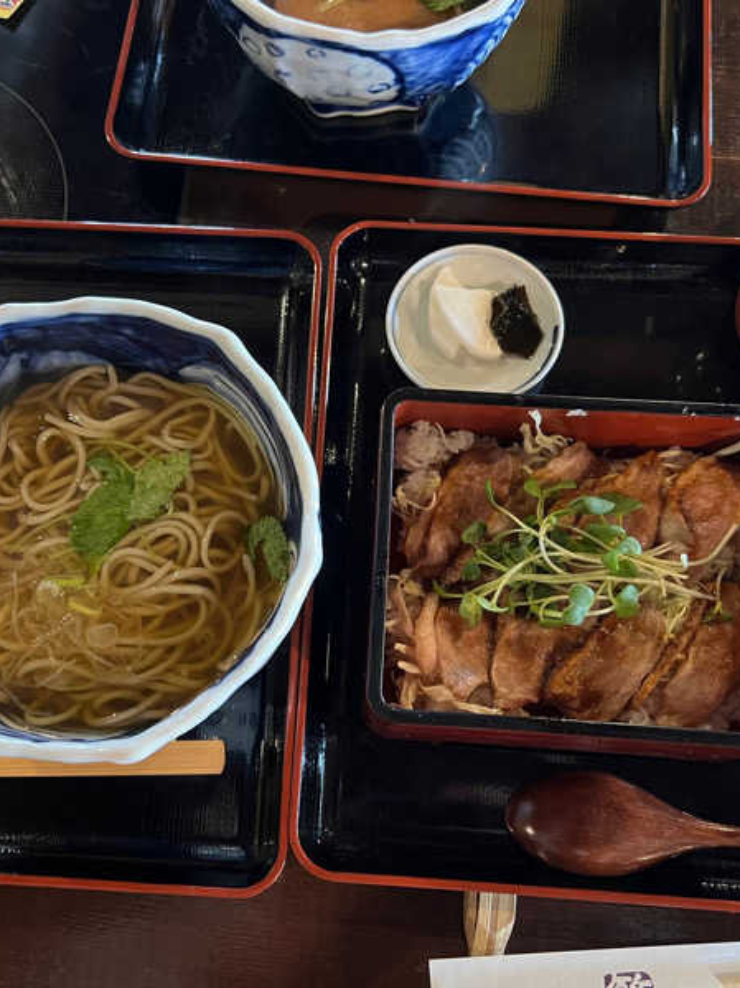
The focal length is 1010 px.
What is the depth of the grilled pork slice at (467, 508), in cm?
47.4
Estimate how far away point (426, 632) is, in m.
0.453
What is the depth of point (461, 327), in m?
0.507
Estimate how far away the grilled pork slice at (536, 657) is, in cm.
45.4
